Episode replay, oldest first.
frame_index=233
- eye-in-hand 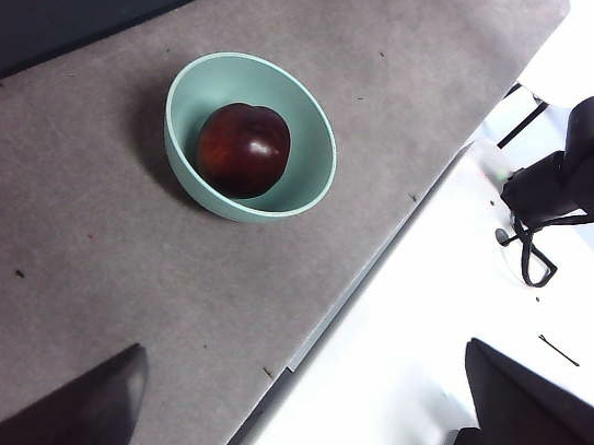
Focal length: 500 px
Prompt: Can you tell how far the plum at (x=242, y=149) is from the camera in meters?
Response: 0.319 meters.

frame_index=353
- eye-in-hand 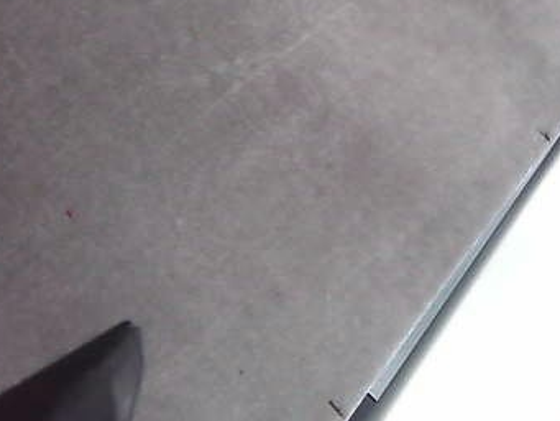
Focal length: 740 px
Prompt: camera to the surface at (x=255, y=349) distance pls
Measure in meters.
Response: Roughly 0.332 meters.

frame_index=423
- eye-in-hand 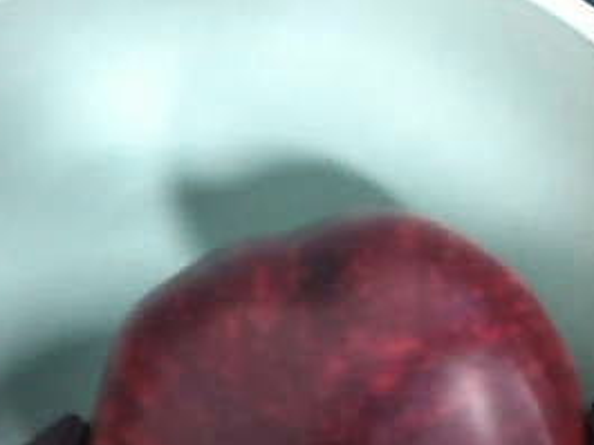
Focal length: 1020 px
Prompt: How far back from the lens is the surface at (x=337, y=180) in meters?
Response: Approximately 0.157 meters.

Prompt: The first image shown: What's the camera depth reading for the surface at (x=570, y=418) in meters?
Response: Close to 0.082 meters.

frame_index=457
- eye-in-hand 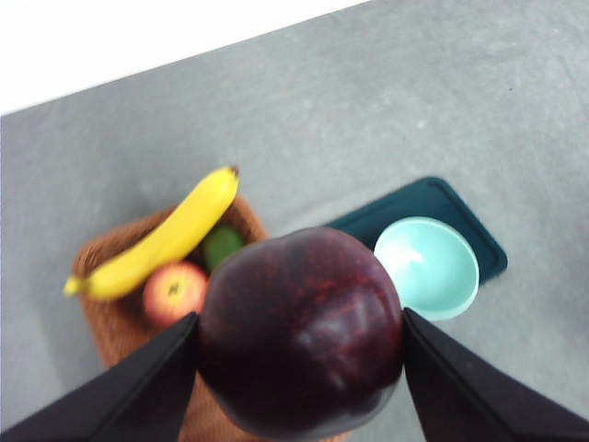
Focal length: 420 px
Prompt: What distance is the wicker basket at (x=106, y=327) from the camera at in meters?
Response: The depth is 0.408 meters.

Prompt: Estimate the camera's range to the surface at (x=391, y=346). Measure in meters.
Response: That's 0.101 meters.

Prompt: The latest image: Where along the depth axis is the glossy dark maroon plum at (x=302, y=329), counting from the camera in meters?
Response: It's about 0.094 meters away.

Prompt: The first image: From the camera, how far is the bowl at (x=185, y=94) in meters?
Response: Somewhere near 0.331 meters.

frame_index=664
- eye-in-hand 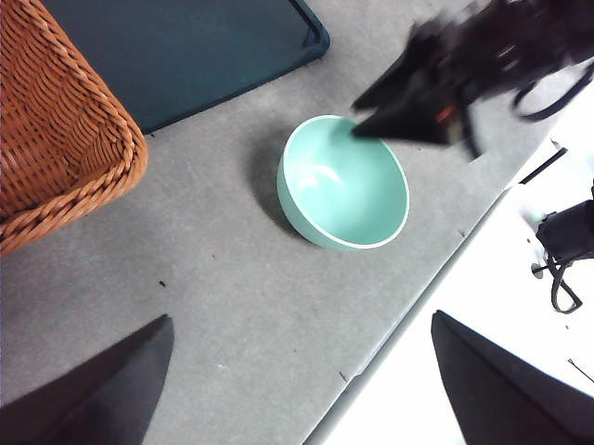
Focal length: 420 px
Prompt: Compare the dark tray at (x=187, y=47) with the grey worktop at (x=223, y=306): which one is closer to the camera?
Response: The grey worktop sits closer.

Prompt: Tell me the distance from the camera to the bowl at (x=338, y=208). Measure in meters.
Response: Around 0.394 meters.

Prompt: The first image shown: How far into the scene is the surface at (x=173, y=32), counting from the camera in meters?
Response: Estimated at 0.394 meters.

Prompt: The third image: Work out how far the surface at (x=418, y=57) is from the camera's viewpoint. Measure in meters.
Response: 0.135 meters from the camera.

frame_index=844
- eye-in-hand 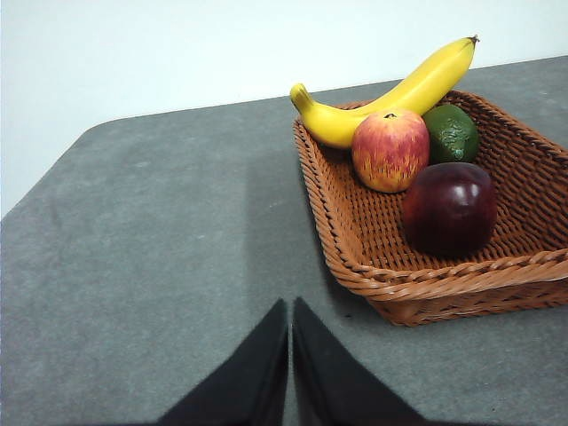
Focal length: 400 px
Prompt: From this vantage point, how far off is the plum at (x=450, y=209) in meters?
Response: About 0.266 meters from the camera.

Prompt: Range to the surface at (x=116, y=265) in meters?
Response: Around 0.343 meters.

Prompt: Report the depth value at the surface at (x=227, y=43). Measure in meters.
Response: I'd estimate 0.652 meters.

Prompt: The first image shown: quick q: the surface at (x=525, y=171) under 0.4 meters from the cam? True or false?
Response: False

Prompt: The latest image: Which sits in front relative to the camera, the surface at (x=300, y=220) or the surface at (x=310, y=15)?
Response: That's the surface at (x=300, y=220).

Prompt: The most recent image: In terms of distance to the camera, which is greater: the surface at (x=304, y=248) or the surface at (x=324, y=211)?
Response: The surface at (x=304, y=248) is more distant.

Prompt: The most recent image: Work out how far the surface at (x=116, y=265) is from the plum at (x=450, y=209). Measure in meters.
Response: They're about 0.268 meters apart.

